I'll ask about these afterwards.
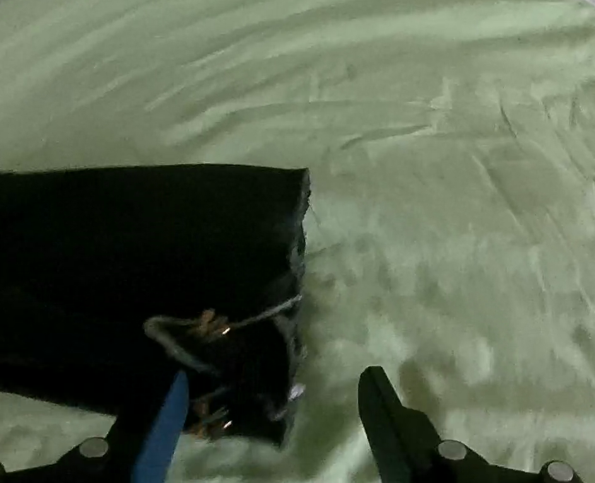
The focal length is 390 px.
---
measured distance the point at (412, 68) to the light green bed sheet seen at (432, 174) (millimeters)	106
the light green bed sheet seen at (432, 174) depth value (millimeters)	199
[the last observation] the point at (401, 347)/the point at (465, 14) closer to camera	point at (401, 347)
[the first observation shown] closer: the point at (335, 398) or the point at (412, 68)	point at (335, 398)
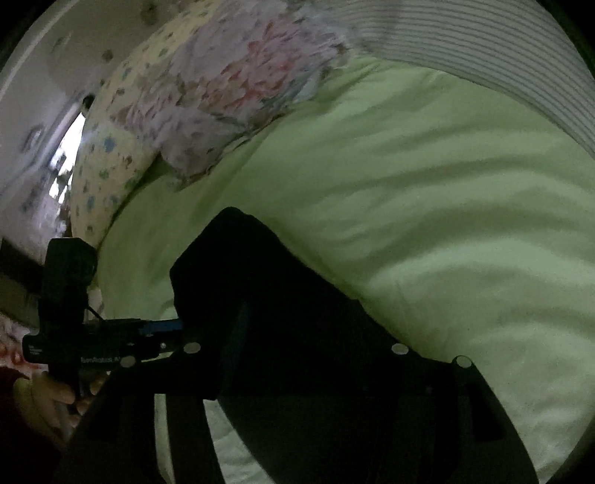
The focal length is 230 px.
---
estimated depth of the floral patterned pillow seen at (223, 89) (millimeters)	269
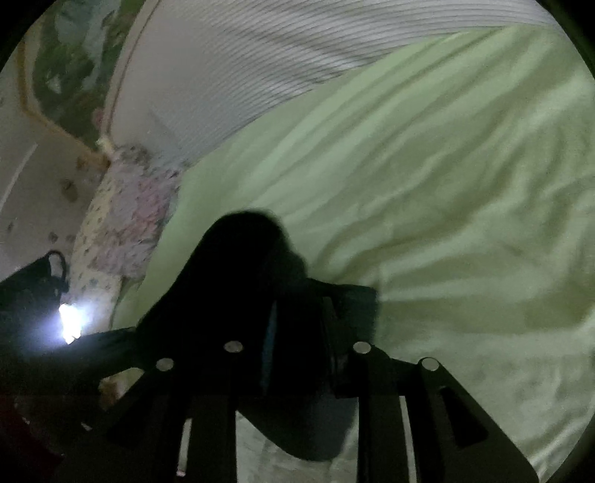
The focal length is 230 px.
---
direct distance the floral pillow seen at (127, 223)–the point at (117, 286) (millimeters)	209
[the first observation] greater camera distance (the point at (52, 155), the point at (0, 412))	point at (52, 155)
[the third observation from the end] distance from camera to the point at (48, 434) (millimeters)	130
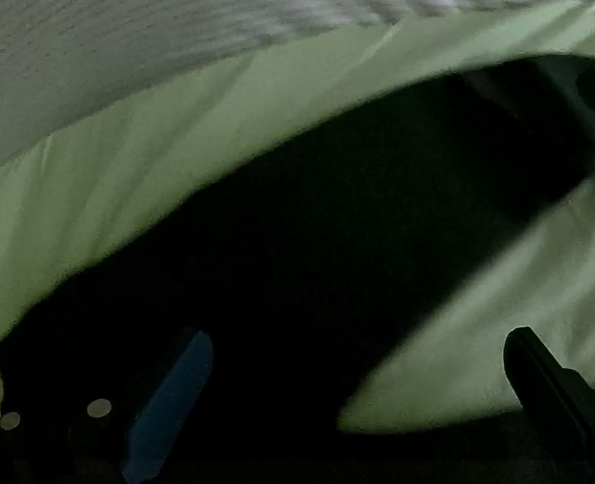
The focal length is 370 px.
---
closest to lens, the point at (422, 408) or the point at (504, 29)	point at (422, 408)
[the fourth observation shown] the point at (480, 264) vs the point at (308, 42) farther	point at (308, 42)
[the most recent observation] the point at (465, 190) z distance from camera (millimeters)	227
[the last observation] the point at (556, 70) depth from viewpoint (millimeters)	230
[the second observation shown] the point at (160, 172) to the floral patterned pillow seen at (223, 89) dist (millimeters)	197
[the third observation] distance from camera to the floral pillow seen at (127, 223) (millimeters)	541
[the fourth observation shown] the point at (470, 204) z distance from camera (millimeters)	224
